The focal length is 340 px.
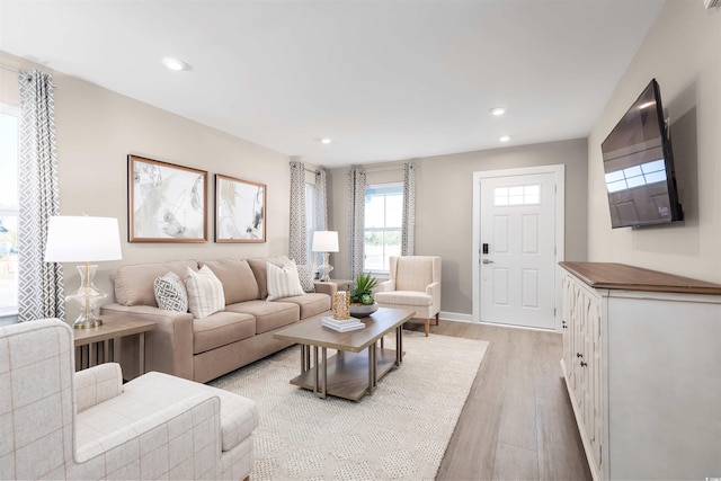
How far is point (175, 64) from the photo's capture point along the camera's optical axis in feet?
7.81

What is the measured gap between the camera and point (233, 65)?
2416 mm

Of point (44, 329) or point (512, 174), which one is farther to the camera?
point (512, 174)

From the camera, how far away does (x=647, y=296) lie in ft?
4.12

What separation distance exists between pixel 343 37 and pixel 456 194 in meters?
3.16

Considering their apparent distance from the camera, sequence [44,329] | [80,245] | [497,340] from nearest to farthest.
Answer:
[44,329]
[80,245]
[497,340]

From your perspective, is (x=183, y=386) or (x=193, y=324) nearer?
(x=183, y=386)

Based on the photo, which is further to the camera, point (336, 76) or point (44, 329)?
point (336, 76)

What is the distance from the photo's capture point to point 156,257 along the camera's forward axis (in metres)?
3.21

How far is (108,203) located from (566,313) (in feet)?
12.3

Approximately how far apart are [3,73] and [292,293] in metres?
2.86

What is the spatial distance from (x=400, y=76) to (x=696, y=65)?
5.48 ft

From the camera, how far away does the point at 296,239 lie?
16.1 ft

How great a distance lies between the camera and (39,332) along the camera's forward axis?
0.79 m

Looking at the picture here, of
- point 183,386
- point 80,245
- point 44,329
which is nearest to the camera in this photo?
point 44,329

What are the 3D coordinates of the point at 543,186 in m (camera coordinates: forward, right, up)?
(4.30, 2.33, 0.69)

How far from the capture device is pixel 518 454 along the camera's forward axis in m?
1.80

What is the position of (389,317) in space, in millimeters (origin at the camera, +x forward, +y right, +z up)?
(2955, 251, -670)

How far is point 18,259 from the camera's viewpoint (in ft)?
7.51

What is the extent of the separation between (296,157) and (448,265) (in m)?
2.74

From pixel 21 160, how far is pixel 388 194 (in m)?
4.15

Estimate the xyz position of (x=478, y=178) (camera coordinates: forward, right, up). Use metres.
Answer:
(4.66, 1.62, 0.85)

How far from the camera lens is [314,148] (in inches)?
180
